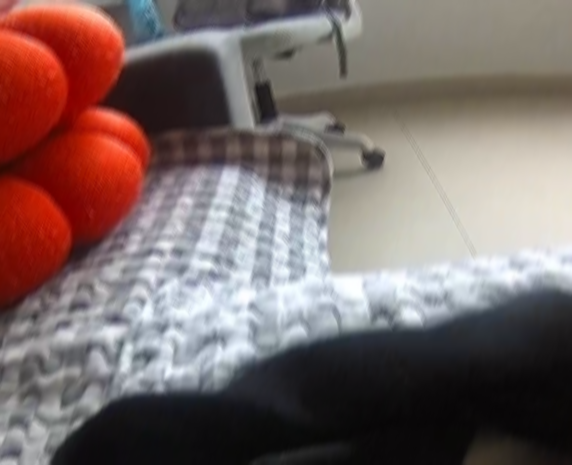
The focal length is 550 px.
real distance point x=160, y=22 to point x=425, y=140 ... 0.95 meters.
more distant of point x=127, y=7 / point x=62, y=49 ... Point x=127, y=7.
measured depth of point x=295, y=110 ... 2.20 meters.
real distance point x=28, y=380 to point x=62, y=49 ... 0.30 meters.
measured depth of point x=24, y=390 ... 0.32 meters.
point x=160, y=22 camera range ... 1.75 meters.
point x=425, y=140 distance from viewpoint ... 1.78 meters.
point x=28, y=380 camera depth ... 0.32 meters.
